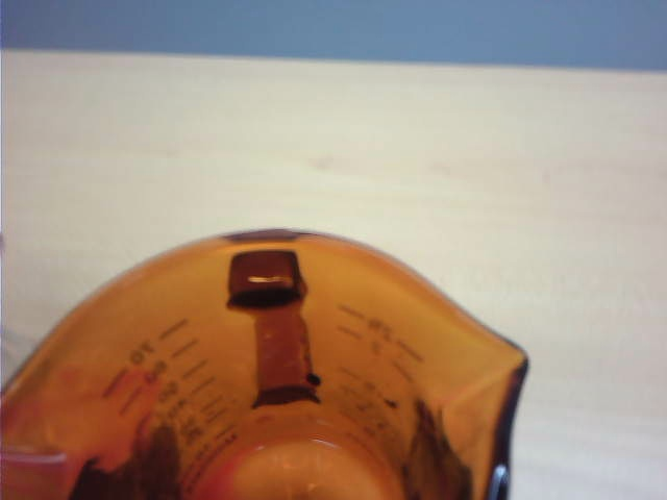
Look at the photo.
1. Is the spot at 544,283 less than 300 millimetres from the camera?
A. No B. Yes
B
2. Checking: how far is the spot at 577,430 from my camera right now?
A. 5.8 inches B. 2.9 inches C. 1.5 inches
A
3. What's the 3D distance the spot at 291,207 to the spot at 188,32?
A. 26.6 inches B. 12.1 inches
B
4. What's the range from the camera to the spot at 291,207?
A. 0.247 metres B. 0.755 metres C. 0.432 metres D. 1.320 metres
A
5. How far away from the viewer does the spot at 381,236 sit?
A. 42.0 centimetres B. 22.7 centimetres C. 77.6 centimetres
B
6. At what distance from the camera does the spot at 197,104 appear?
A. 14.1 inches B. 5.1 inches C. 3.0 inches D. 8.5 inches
A
